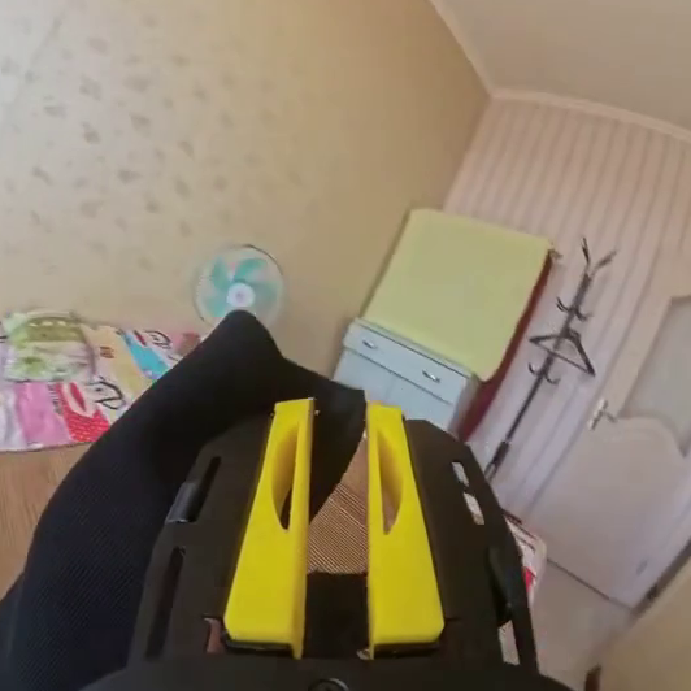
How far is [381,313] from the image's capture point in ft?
9.683

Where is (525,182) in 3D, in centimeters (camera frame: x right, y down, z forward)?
(153.3, -146.4, 285.1)

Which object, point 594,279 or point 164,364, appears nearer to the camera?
point 164,364

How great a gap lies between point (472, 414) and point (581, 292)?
1.238 metres

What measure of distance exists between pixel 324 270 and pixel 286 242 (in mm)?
403

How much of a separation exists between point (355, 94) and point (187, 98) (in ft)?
3.773

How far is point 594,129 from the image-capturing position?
99.49 inches

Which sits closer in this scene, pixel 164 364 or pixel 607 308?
pixel 164 364

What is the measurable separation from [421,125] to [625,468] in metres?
3.043

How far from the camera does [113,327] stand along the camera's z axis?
1.596 m

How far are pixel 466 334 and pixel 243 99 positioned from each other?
2038 millimetres

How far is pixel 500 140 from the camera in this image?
3025 mm

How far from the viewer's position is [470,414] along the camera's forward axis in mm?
2619

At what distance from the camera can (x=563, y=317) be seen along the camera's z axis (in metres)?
2.473

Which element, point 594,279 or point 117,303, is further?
point 594,279

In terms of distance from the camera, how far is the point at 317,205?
7.660 feet

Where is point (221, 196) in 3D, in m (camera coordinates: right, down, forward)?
(-0.650, -0.809, 1.841)

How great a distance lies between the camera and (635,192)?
89.75 inches

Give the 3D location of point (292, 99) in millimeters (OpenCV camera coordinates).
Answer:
(-296, -1443, 1896)

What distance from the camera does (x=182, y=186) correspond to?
5.452 feet

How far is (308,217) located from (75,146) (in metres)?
1.426
